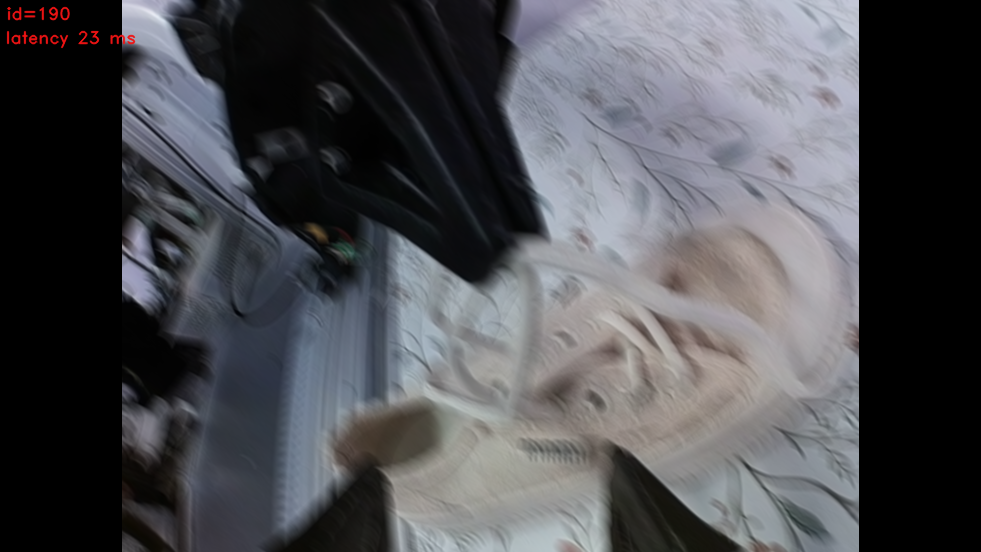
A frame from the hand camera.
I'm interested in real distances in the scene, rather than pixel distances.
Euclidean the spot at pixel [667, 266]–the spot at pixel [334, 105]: 136 mm
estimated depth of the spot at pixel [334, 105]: 91 mm
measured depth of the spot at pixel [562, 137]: 328 mm
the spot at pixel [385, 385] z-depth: 294 mm
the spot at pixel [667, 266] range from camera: 152 mm
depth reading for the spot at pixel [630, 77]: 319 mm
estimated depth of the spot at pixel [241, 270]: 724 mm
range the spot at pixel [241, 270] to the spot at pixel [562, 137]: 727 mm
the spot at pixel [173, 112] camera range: 283 mm
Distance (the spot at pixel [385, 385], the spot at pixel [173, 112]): 348 mm
